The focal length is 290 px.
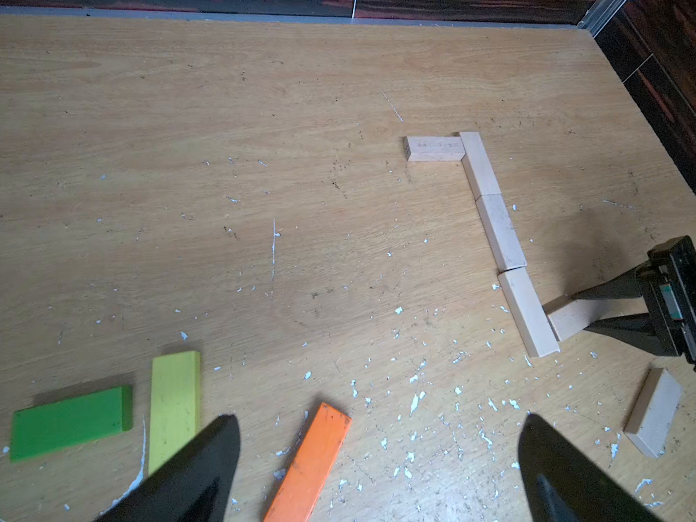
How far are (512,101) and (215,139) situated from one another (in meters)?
0.422

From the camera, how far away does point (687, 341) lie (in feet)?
0.726

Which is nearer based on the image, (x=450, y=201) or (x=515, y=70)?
(x=450, y=201)

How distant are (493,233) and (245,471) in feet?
1.060

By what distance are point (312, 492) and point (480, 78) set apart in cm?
53.0

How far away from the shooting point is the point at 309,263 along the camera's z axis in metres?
0.294

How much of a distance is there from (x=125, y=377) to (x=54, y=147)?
213 millimetres

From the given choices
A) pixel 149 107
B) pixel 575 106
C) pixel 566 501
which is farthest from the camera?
pixel 575 106

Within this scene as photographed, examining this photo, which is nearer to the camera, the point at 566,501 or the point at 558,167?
the point at 566,501

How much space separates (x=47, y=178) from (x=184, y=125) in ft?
0.397

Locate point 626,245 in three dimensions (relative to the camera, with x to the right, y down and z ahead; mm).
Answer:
(387, -21, 373)

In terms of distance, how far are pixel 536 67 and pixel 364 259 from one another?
0.465 m

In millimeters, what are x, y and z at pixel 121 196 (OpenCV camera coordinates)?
(-206, -55, 288)

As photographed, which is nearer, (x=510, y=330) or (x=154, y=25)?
(x=510, y=330)

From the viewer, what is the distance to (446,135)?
1.260ft

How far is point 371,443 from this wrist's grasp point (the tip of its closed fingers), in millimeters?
181

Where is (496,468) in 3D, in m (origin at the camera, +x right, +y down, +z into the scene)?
(0.137, 0.178, 0.255)

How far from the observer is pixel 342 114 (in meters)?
0.367

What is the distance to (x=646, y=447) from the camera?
27.2 cm

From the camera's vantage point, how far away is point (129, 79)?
0.333m

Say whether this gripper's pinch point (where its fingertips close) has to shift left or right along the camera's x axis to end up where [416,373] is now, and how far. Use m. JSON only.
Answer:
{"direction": "right", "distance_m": 0.058}

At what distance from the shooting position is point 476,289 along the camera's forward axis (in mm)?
315

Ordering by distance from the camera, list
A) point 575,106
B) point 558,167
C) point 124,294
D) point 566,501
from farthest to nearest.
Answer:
point 575,106
point 558,167
point 124,294
point 566,501

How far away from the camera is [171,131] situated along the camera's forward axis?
1.049 feet

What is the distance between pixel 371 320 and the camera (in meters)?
0.284

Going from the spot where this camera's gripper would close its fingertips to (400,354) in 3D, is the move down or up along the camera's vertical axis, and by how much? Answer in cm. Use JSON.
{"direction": "down", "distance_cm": 3.3}

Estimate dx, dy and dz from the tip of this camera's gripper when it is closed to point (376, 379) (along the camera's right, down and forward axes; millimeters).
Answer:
(19, 50, 172)
